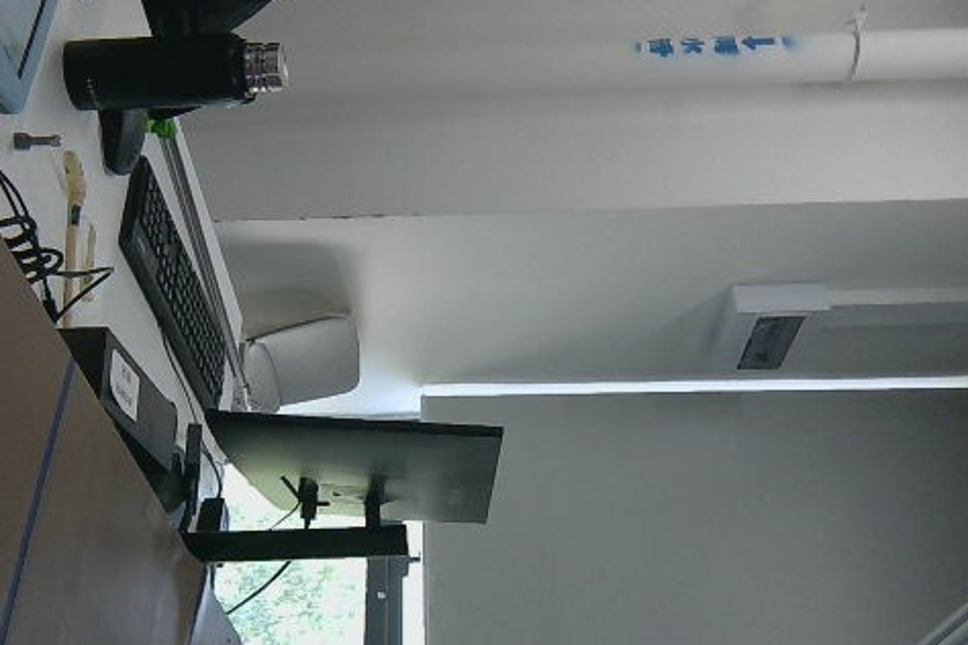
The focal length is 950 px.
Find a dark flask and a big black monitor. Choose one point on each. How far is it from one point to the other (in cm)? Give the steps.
Dark flask: at (207, 68), depth ~ 97.6 cm
Big black monitor: at (389, 472), depth ~ 112.3 cm
Gap in the image plane ~ 45.9 cm
Depth gap = 112.3 - 97.6 = 14.7 cm
Distance = sqrt(gap in the image plane**2 + depth gap**2) = sqrt(45.9**2 + 14.7**2) = 48.2 cm
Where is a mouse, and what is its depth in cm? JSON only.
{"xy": [121, 125], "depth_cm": 108.6}
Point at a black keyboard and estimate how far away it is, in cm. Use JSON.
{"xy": [158, 258], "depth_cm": 122.7}
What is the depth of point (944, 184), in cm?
223.0
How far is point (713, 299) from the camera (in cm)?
256.0
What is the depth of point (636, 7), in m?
2.488
